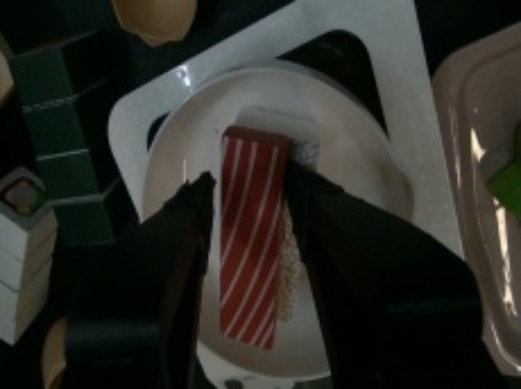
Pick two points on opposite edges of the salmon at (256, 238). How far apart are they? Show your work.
Actual size ≈ 2.5 cm
Edges: (220, 236), (281, 240)
Apparent size = sqrt((281 - 220)^2 + (240 - 236)^2) = 61 px
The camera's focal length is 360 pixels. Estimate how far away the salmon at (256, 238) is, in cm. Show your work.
Depth = focal length * actual size / apparent size = 360 * 2.5 / 61 = 14.8 cm
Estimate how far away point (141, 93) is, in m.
0.173
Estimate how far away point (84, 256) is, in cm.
26.3
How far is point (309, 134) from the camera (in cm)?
14.0
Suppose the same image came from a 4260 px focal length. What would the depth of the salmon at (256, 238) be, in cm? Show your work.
Depth = focal length * actual size / apparent size = 4260 * 2.5 / 61 = 174.6 cm
